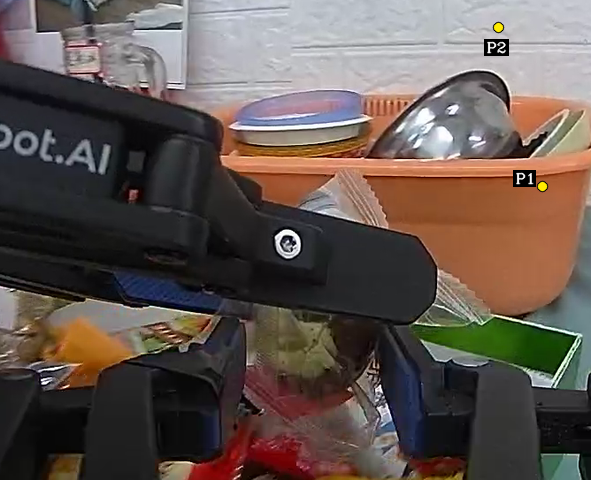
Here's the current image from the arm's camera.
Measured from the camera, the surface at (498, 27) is 0.560 m away.
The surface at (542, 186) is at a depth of 0.355 m.
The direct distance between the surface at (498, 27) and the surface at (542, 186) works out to 0.267 m.
